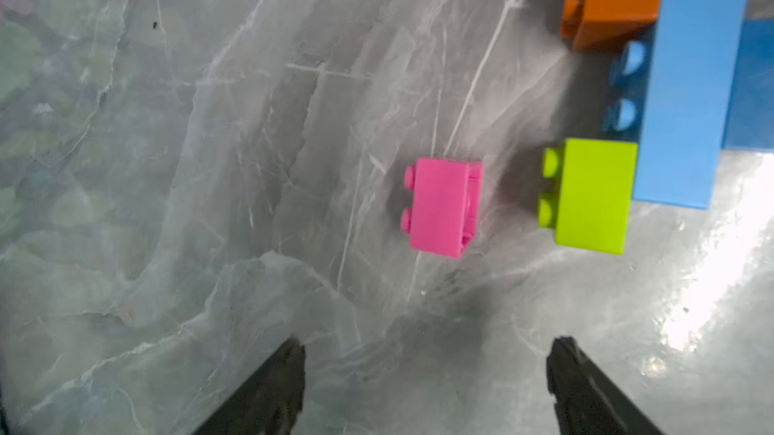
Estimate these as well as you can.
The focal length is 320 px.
If the lime brick at (591, 196) stays put and the loose pink brick at (443, 205) is nudged so they touch, which way is the loose pink brick at (443, 205) nudged, left or right, as the camera sees it?
[A] left [B] right
Answer: [B]
Reading the picture like a line of English text, which of the loose pink brick at (443, 205) or the lime brick at (591, 196) would you reach last?
[A] the loose pink brick [B] the lime brick
Answer: [B]
